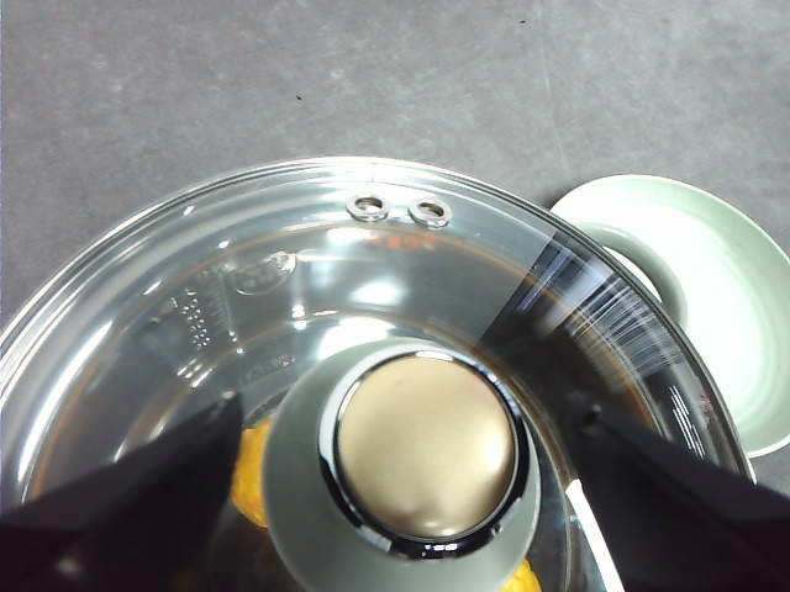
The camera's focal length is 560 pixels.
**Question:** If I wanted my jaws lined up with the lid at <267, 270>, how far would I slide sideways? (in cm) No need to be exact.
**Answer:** left 5 cm

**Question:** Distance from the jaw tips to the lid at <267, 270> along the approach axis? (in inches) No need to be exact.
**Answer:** roughly 3 in

